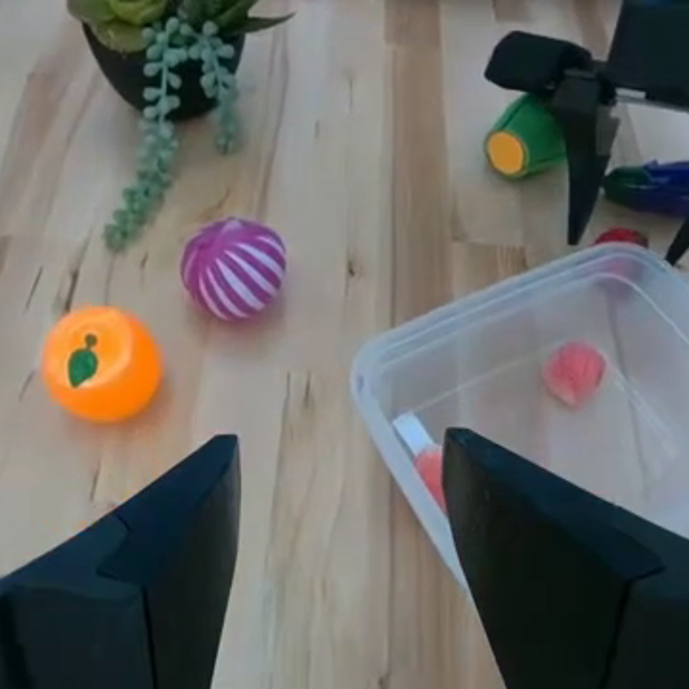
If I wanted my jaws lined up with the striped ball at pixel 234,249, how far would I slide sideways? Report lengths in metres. left 0.034 m
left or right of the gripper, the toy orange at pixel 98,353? left
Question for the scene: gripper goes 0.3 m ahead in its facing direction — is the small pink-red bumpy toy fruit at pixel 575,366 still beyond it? no
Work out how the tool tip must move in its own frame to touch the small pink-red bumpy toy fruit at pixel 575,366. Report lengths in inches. right 5.3 in, down 2.2 in, forward 7.5 in
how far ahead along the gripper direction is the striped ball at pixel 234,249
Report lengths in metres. around 0.205 m
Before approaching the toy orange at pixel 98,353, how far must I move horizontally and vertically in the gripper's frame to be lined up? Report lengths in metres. left 0.091 m, down 0.038 m
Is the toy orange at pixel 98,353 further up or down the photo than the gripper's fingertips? up
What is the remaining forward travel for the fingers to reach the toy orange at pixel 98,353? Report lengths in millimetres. around 159 mm
